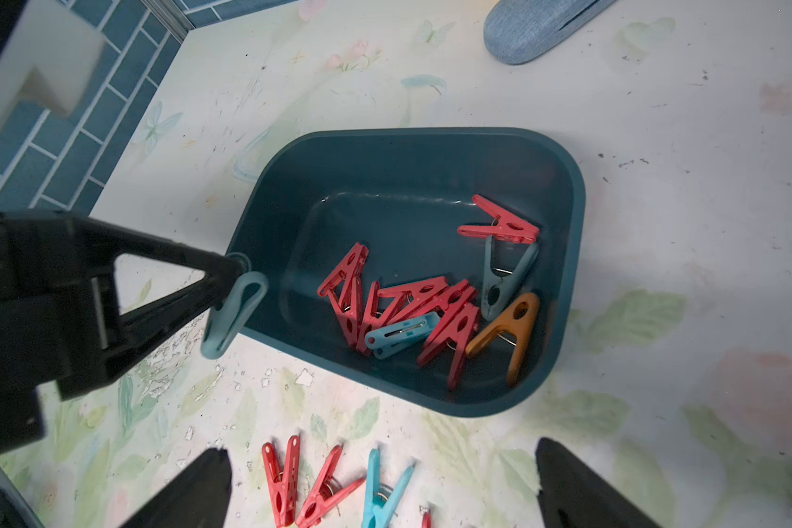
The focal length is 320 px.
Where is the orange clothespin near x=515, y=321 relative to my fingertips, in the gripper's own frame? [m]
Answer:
The gripper should go 0.091 m right, 0.029 m down and 0.111 m forward.
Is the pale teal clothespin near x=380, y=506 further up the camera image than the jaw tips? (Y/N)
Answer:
N.
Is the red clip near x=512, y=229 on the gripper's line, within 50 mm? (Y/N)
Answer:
N.
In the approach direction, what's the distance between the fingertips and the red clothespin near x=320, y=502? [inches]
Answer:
2.8 in ahead.
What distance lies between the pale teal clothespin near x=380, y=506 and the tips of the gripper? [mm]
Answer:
147 mm in a straight line.
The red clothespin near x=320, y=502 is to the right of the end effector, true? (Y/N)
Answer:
N.
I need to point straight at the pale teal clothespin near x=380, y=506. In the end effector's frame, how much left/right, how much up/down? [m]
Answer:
Go 0.003 m right and 0.133 m down.
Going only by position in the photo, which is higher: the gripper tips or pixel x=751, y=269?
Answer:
In the photo, pixel x=751, y=269 appears higher than the gripper tips.
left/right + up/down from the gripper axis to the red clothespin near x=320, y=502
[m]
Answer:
The alignment correction needed for the red clothespin near x=320, y=502 in the gripper's frame is 0.038 m left and 0.145 m down.
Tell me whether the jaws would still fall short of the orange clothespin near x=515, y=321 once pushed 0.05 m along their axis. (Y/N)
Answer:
Y.
